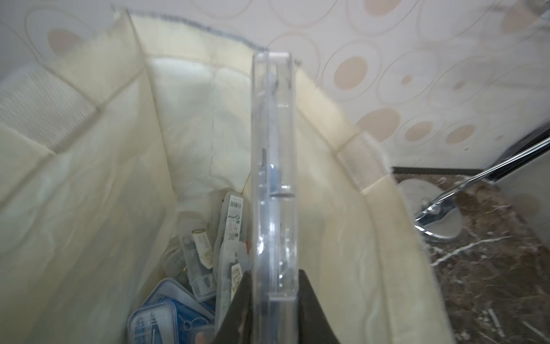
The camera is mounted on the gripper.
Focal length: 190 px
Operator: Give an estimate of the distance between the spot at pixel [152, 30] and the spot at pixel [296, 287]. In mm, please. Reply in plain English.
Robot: The Euclidean distance from the spot at pixel [152, 30] to the spot at pixel [296, 287] measures 192 millimetres.
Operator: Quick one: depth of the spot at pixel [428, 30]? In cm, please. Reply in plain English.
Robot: The camera is separated from the spot at pixel [428, 30] by 29.6 centimetres.
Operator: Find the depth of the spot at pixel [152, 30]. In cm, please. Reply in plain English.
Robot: From the viewpoint of this photo, the spot at pixel [152, 30] is 14.9 centimetres away.
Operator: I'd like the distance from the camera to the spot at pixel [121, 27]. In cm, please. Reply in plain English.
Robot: The spot at pixel [121, 27] is at a depth of 13.5 centimetres.
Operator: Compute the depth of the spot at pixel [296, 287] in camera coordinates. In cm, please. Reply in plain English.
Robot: From where the picture was taken, the spot at pixel [296, 287] is about 6.3 centimetres away.
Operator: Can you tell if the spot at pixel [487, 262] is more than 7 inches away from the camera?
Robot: Yes
